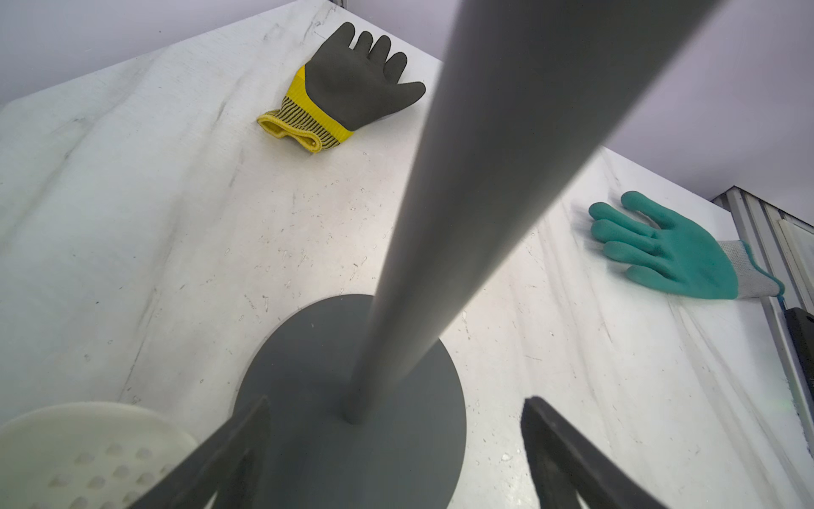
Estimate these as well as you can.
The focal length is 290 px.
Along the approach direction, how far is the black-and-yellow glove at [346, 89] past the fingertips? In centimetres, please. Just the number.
28.6
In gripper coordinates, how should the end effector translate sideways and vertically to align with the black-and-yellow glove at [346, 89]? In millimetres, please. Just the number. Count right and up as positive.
[-59, 94]
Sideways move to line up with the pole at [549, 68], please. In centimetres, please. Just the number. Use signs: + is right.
1.6
